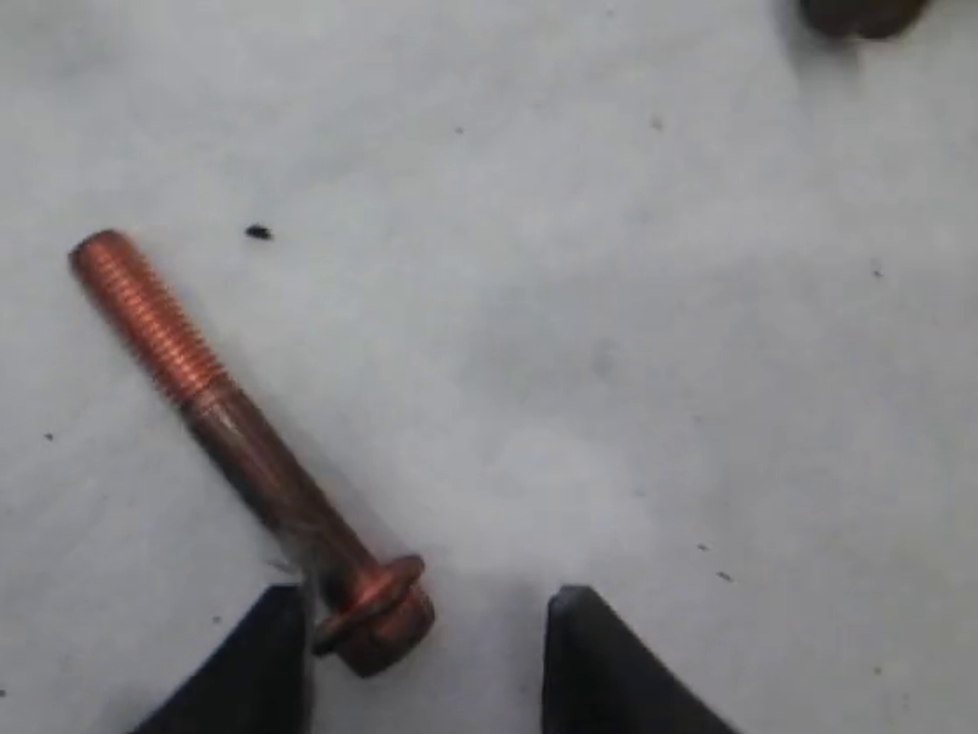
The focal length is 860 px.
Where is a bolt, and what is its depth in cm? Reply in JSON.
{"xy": [236, 439], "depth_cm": 12.2}
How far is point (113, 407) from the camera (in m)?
0.13
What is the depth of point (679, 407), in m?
0.14
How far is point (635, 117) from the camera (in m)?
0.13
